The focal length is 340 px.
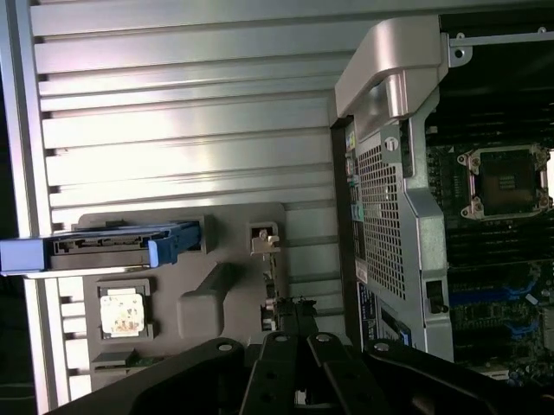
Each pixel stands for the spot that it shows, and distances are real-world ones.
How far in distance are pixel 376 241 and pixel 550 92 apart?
10.22 inches

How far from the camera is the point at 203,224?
32.4cm

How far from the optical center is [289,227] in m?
0.371

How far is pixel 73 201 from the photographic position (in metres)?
0.365

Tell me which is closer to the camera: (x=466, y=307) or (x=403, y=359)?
(x=403, y=359)

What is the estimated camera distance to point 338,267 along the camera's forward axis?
372 millimetres

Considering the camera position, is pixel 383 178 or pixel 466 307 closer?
pixel 383 178

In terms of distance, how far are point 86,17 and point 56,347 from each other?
1.171 feet

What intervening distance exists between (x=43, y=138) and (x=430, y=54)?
0.381 m

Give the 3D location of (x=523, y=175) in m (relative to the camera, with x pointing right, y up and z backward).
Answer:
(0.259, 0.038, -0.354)

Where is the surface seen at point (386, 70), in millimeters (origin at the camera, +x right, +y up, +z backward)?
(66, 85, -204)

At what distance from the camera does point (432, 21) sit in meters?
0.198

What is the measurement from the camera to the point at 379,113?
0.819 ft

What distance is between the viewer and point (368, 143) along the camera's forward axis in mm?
279

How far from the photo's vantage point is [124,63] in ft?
1.184

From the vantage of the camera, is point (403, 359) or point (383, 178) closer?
point (403, 359)

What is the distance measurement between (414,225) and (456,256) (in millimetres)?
185

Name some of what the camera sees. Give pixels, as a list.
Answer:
- gpu [270, 269]
